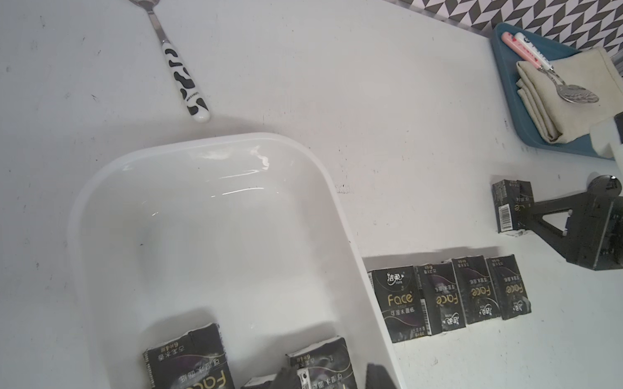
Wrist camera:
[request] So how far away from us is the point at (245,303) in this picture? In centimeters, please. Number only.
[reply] 23.2
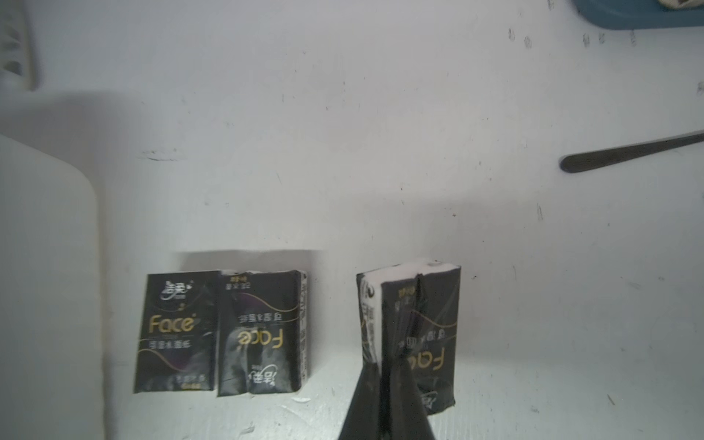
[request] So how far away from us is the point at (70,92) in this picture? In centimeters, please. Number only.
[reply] 20.1
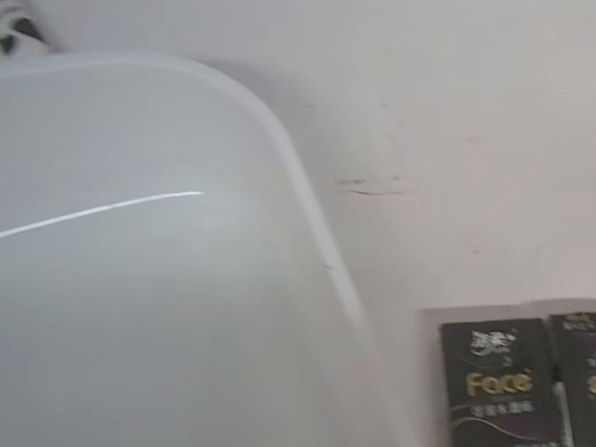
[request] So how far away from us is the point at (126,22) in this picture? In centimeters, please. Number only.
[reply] 33.8
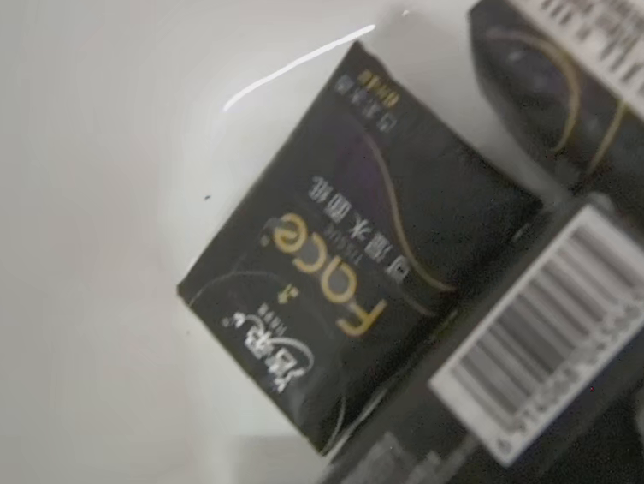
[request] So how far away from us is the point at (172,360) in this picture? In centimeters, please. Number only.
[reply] 14.3
